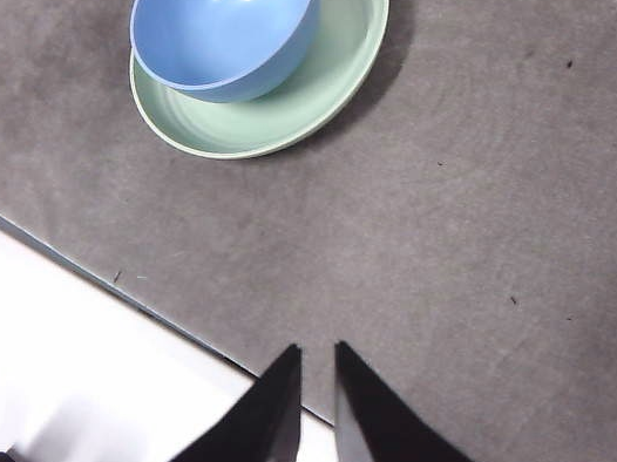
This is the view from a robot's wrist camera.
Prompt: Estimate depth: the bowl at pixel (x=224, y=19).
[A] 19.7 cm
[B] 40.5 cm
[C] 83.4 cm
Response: B

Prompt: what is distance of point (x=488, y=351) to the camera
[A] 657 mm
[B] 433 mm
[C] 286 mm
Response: C

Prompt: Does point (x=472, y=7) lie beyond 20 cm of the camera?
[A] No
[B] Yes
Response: B

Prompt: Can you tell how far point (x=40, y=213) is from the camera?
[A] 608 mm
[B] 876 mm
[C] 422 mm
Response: C

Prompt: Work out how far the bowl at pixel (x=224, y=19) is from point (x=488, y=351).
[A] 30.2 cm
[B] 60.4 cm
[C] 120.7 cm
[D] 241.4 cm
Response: A

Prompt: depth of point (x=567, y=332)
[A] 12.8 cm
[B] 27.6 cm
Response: B

